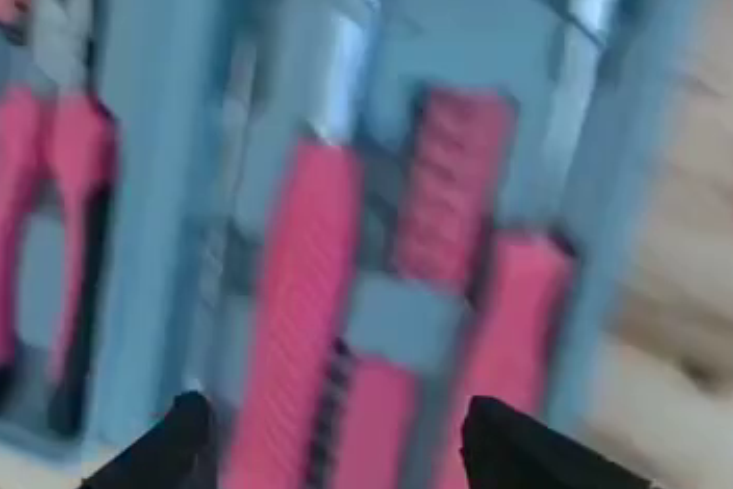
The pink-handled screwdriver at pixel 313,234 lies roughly nine centimetres from the fingertips.
